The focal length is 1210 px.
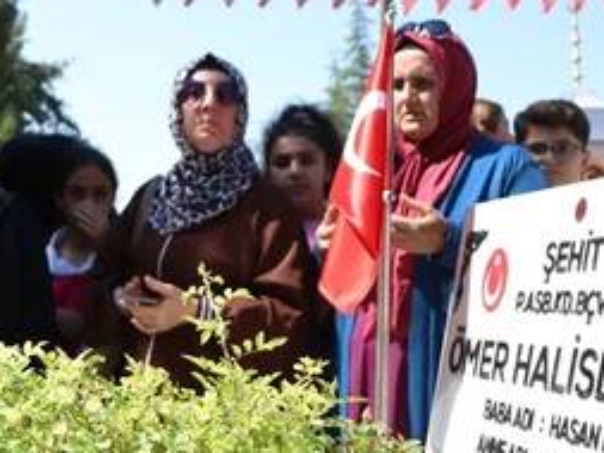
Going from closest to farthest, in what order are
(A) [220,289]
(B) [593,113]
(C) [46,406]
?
(C) [46,406] < (A) [220,289] < (B) [593,113]

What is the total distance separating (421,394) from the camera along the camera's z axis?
3.16 m

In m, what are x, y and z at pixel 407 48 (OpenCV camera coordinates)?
(0.27, -0.47, 3.31)

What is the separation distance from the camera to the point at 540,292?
2581mm

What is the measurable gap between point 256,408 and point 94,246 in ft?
8.87

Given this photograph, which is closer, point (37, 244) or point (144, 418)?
point (144, 418)

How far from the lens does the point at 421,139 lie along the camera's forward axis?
3.32 m

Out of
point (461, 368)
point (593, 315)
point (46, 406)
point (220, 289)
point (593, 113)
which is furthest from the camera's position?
point (593, 113)

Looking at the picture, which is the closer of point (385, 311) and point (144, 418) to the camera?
point (144, 418)

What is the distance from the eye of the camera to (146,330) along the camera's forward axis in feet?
11.6

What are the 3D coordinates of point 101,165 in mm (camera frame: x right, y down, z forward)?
(-780, -239, 4711)

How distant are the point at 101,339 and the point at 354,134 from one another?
4.05ft

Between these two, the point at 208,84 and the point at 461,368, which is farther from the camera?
the point at 208,84

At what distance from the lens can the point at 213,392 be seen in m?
1.96

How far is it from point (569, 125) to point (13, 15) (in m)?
14.8

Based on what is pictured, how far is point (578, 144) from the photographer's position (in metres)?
5.26

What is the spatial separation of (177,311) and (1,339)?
560 mm

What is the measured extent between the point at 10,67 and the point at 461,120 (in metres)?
16.9

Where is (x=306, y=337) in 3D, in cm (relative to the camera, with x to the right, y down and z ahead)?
(1, 33, 365)

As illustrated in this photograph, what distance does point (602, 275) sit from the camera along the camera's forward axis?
2.36 metres

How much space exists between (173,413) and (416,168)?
1.65 m

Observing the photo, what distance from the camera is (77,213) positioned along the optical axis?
4.58m

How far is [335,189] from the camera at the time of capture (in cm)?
323
